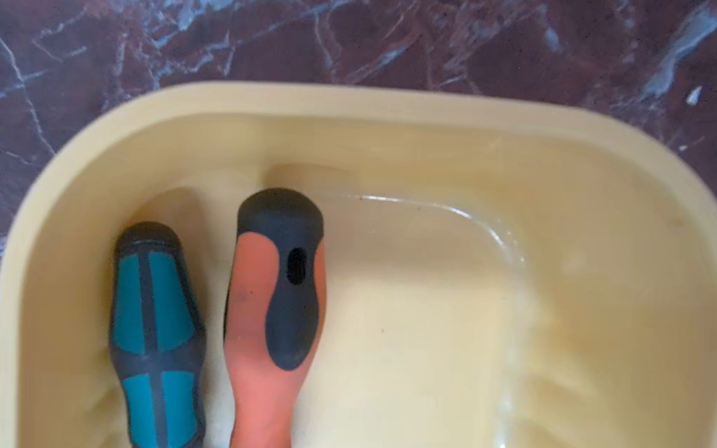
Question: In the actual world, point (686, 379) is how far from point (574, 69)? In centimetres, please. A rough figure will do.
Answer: Approximately 10cm.

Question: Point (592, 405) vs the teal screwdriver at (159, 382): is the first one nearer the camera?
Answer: No.

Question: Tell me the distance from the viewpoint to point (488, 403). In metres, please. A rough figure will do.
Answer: Approximately 0.18m.

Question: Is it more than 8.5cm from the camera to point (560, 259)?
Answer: Yes.

